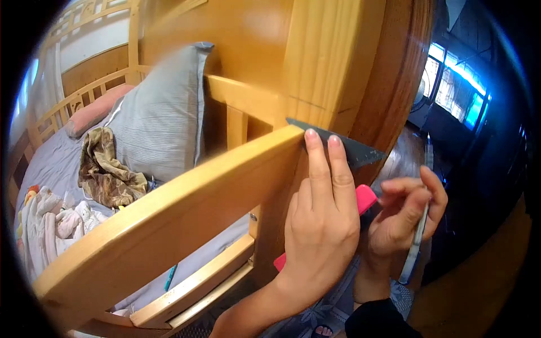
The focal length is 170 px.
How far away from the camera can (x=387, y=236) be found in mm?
141

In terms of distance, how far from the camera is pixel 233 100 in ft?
1.136

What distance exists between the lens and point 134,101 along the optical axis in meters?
0.440

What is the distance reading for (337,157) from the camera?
148mm

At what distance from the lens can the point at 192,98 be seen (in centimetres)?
36.7

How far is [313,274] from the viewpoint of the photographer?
0.448 feet

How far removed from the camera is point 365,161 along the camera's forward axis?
14.5 centimetres
